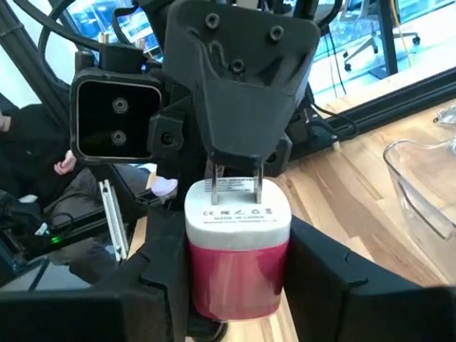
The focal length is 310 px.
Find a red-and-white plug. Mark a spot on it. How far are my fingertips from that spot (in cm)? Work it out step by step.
Where the fingertips would meet: pixel (239, 223), depth ~ 10.9 cm
Red-and-white plug: pixel (237, 252), depth ~ 8.5 cm
Ahead = object depth - fingertip depth = 8.5 - 10.9 = -2.4 cm
Right of the fingertips ~ -0.3 cm
Down from the fingertips ~ 0.4 cm
Distance = sqrt(ahead**2 + right**2 + down**2) = sqrt((-2.4)**2 + (-0.3)**2 + 0.4**2) = 2.5 cm
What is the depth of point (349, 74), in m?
2.759
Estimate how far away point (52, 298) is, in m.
0.035
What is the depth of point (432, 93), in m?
0.548
